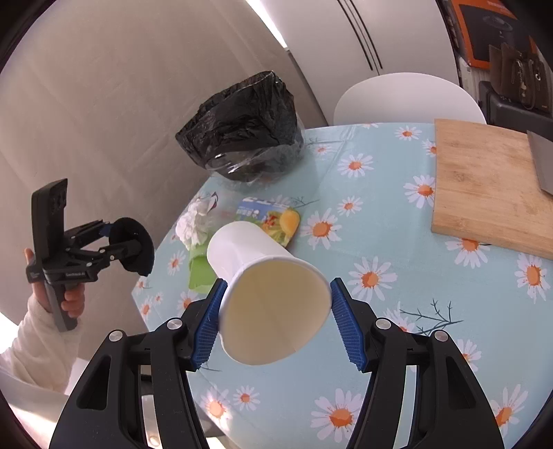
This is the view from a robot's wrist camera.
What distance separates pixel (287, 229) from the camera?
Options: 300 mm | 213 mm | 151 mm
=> 300 mm
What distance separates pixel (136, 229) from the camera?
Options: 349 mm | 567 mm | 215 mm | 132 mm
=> 215 mm
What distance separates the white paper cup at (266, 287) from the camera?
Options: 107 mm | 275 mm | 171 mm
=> 107 mm
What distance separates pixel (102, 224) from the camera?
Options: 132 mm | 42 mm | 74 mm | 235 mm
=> 235 mm
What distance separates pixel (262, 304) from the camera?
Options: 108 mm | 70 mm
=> 108 mm
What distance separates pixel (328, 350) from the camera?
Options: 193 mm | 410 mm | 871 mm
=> 193 mm
